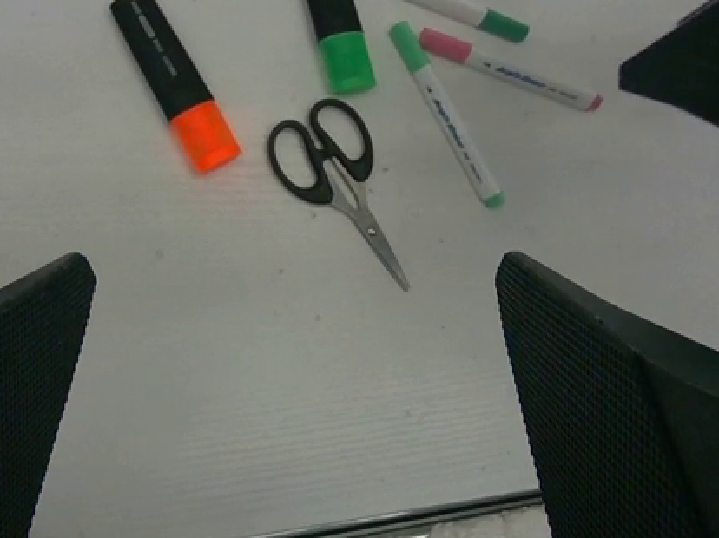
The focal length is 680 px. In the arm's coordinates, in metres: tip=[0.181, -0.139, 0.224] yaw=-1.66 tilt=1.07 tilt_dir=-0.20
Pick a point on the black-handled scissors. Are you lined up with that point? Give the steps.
Black-handled scissors: pixel (341, 177)
Where the gripper would land if it went straight down: (222, 327)
Error right in the image ≈ 0.063 m
Error up in the image ≈ 0.083 m
Image right, in the arm's axes = (cos(yaw), sin(yaw)) = (cos(-1.66), sin(-1.66)) = (-0.089, -0.996)
Image up, in the arm's axes = (-sin(yaw), cos(yaw)) = (0.996, -0.089)
Move = error right × image right + error up × image up = 0.063 × (-0.089, -0.996) + 0.083 × (0.996, -0.089) = (0.077, -0.070) m
New position = tip + move = (0.181, -0.139) + (0.077, -0.070) = (0.258, -0.209) m
Distance to move = √(0.077² + (-0.070)²) = 0.104 m
Lined up (within 0.02 m)? 0.104 ≥ 0.02, so no
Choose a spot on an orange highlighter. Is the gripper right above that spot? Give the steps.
Orange highlighter: pixel (183, 96)
Where the gripper would land if it went straight down: (222, 327)
Error right in the image ≈ -0.026 m
Error up in the image ≈ 0.118 m
Image right, in the arm's axes = (cos(yaw), sin(yaw)) = (cos(-1.66), sin(-1.66)) = (-0.089, -0.996)
Image up, in the arm's axes = (-sin(yaw), cos(yaw)) = (0.996, -0.089)
Move = error right × image right + error up × image up = -0.026 × (-0.089, -0.996) + 0.118 × (0.996, -0.089) = (0.120, 0.015) m
New position = tip + move = (0.181, -0.139) + (0.120, 0.015) = (0.301, -0.124) m
Distance to move = √(0.120² + 0.015²) = 0.121 m
Lined up (within 0.02 m)? 0.121 ≥ 0.02, so no
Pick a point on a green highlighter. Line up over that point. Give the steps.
Green highlighter: pixel (334, 14)
Where the gripper would land if it went straight down: (222, 327)
Error right in the image ≈ 0.056 m
Error up in the image ≈ 0.173 m
Image right, in the arm's axes = (cos(yaw), sin(yaw)) = (cos(-1.66), sin(-1.66)) = (-0.089, -0.996)
Image up, in the arm's axes = (-sin(yaw), cos(yaw)) = (0.996, -0.089)
Move = error right × image right + error up × image up = 0.056 × (-0.089, -0.996) + 0.173 × (0.996, -0.089) = (0.167, -0.071) m
New position = tip + move = (0.181, -0.139) + (0.167, -0.071) = (0.348, -0.210) m
Distance to move = √(0.167² + (-0.071)²) = 0.181 m
Already lined up (within 0.02 m)? 0.181 ≥ 0.02, so no
